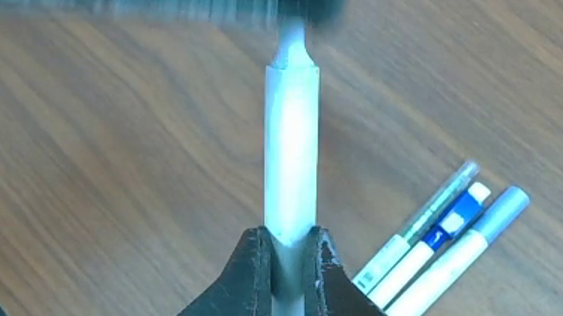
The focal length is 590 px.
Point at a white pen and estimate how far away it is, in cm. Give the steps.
Location: (290, 183)
Edges: (265, 219), (315, 219)
Size in the image = 315 - 265 = 50 px
Physical size ~ 1.2 cm
Depth = focal length * physical size / size in the image = 590 * 1.2 / 50 = 14.2 cm
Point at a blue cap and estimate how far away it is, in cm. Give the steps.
Location: (511, 202)
Edges: (481, 233), (523, 191)
Size in the image = sqrt((523 - 481)**2 + (233 - 191)**2) = 59 px
Physical size ~ 2.9 cm
Depth = focal length * physical size / size in the image = 590 * 2.9 / 59 = 29.0 cm
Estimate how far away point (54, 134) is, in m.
0.335
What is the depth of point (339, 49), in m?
0.323
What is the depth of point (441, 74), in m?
0.312
